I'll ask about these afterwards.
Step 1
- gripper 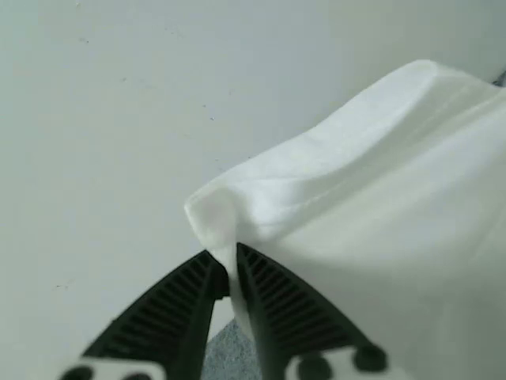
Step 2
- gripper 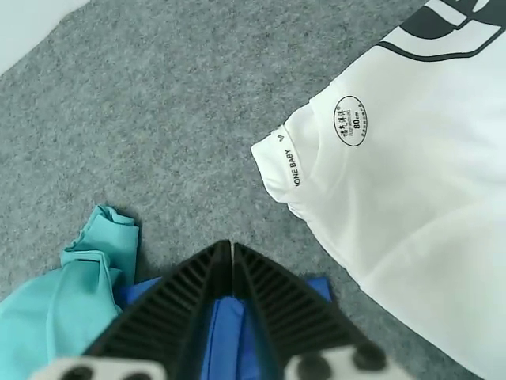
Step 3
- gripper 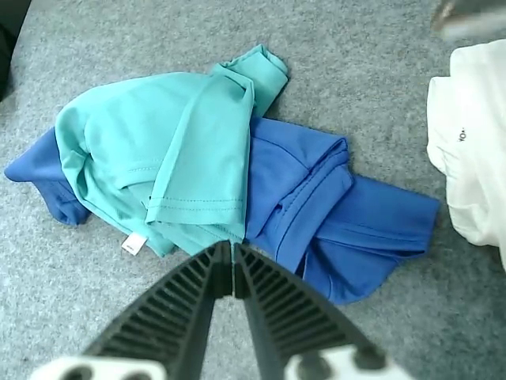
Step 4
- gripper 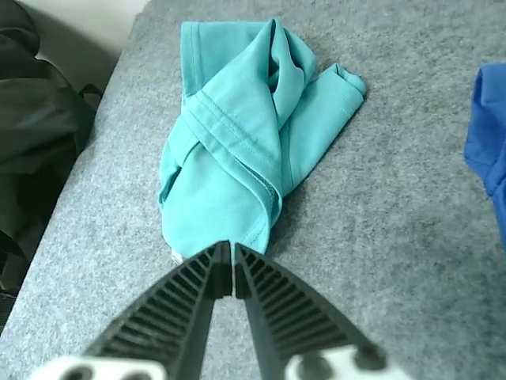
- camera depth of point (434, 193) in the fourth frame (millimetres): 209
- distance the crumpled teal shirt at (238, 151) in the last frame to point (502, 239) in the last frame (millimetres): 163
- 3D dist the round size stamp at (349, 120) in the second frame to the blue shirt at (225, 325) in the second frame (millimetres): 153
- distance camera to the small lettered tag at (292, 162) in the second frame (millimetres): 226
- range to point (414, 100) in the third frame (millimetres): 268
